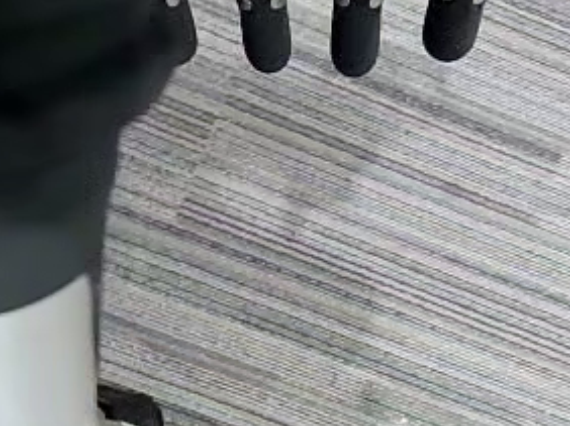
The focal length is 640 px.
Question: Can you tell how far the spot at (x=352, y=57) is from the camera, in inches? No need to be exact. Don't use digits.
Answer: nine inches

Question: Let me know whether the spot at (x=176, y=378) is farther from the camera than 10 inches. Return a boolean.
Answer: true

Question: How far is it from the spot at (x=176, y=378) over to the spot at (x=352, y=57), in inches? No need to be exact. Don't use digits.
Answer: fifteen inches

Question: From the camera, how far is the spot at (x=486, y=31), in inches? No need to be exact. Don't use digits.
Answer: twenty-four inches

Question: Which of the spot at (x=156, y=356) and the spot at (x=13, y=235) is the camera farther from?
Answer: the spot at (x=156, y=356)

Question: If I drew a straight line from the spot at (x=486, y=31) to the spot at (x=556, y=394), how long would it be, in inches? No need to be exact. Don't use digits.
Answer: thirteen inches

Question: How far into the scene is the spot at (x=556, y=394), counting from the camera, in inches? No need to be exact. Don't use digits.
Answer: twenty-two inches

Question: What's the depth of the spot at (x=257, y=374) in this frame, in inches? No need to be exact. Don't use digits.
Answer: twenty-one inches

